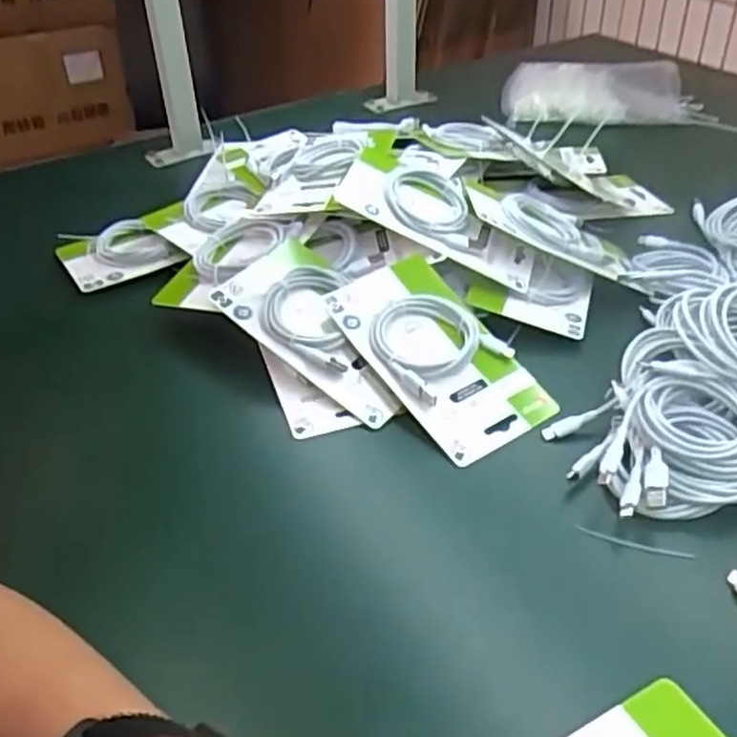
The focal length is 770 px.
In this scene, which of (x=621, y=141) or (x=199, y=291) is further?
(x=621, y=141)

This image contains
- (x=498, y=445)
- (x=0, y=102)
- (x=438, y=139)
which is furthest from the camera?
(x=0, y=102)

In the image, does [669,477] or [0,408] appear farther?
[0,408]

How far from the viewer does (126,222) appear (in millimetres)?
773

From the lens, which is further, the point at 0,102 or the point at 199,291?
the point at 0,102

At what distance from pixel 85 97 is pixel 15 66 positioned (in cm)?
17.4

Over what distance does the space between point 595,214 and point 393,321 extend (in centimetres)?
30.2

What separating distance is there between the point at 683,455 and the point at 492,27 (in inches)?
70.58

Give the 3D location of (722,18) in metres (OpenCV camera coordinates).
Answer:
(0.693, -0.685, 1.499)

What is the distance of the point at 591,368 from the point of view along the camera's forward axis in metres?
0.628

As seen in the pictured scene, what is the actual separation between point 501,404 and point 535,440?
38mm

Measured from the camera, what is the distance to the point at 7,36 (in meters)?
1.831

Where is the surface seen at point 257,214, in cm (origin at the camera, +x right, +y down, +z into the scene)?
(-10.0, -13.9, 69.3)

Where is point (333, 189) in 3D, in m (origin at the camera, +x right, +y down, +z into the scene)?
(-0.030, -0.156, 0.669)

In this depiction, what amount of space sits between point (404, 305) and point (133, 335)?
0.264m

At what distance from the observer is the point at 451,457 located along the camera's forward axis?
0.539m

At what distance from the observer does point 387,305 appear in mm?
609

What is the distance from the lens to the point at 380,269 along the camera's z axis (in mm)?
637

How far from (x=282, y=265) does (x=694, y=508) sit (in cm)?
36.5

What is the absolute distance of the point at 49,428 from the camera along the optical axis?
0.675 metres

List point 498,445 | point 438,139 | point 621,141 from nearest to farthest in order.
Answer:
1. point 498,445
2. point 438,139
3. point 621,141

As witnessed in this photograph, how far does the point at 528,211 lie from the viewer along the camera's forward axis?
687mm

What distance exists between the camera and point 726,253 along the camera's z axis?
69.4 centimetres
